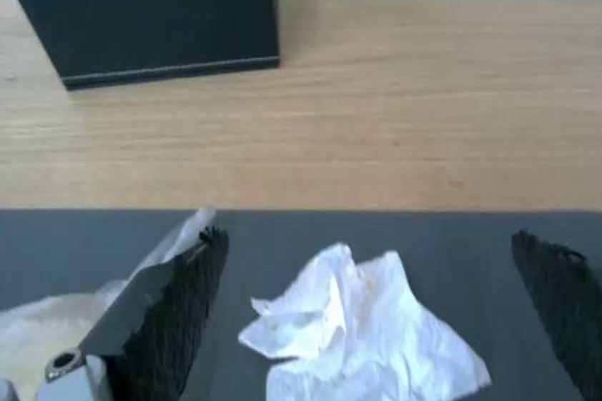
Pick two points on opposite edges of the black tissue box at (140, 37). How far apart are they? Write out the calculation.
Physical size ≈ 19.9 cm
Endpoints: (38, 37), (278, 37)
Size in the image = 278 − 38 = 240 px
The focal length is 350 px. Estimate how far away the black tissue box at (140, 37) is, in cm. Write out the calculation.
Distance = focal length × physical size / size in the image = 350 × 19.9 / 240 = 29.0 cm
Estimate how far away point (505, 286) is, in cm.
22.0
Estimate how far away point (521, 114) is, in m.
0.31
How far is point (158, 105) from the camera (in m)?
0.31
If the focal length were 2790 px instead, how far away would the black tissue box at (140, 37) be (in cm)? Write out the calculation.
Distance = focal length × physical size / size in the image = 2790 × 19.9 / 240 = 231.3 cm
